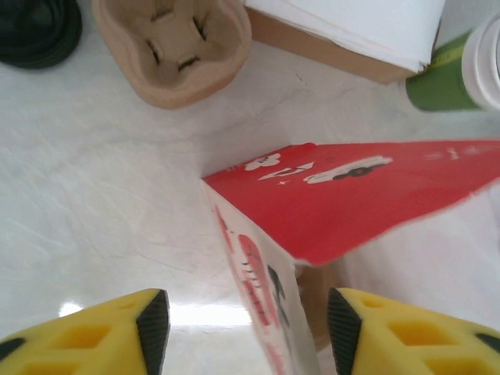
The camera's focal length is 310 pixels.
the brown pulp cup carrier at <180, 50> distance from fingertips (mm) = 239
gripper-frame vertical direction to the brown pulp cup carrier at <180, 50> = up
